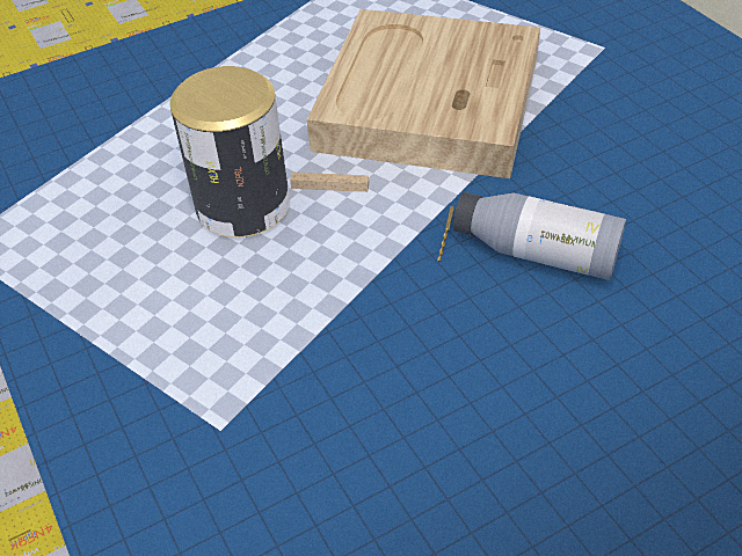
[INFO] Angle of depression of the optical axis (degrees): 47
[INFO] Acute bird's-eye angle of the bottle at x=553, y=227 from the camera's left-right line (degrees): 22
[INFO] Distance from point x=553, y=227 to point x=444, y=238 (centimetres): 8.9
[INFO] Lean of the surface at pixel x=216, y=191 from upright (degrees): 0
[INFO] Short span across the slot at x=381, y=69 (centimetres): 5.4
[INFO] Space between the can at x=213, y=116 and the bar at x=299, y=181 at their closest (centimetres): 0.5
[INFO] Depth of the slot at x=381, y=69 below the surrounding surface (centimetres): 0.5
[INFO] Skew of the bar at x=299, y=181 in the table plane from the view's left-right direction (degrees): 6
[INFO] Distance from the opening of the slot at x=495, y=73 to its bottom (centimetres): 0.5
